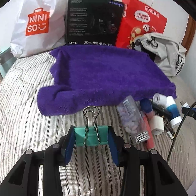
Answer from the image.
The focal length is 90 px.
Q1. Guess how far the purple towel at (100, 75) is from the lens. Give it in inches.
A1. around 9.0 inches

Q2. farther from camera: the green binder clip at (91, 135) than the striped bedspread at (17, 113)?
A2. no

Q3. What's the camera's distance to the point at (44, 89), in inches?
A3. around 5.0 inches

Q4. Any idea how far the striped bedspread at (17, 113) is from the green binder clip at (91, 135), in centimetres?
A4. around 16.3 centimetres

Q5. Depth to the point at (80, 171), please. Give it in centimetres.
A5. around 10.1 centimetres

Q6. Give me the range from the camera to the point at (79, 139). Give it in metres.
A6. around 0.104 metres

